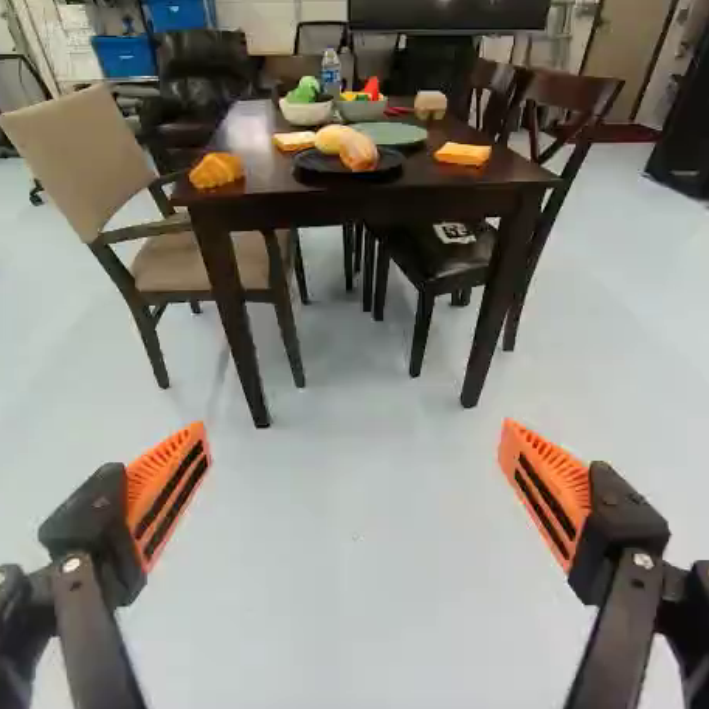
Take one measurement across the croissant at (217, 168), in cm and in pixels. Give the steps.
True size ≈ 10.8 cm
Opposite edges: (187, 174), (241, 165)
Size in the image = √((241 - 187)² + (174 - 165)²) = 55 px
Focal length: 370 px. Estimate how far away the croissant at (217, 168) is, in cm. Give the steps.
Depth = focal length · true size / size in the image = 370 · 10.8 / 55 = 72.7 cm
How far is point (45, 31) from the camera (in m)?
2.988
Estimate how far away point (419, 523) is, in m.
0.995
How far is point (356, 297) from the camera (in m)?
1.740
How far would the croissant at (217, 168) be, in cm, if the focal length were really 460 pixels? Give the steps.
Depth = focal length · true size / size in the image = 460 · 10.8 / 55 = 90.3 cm
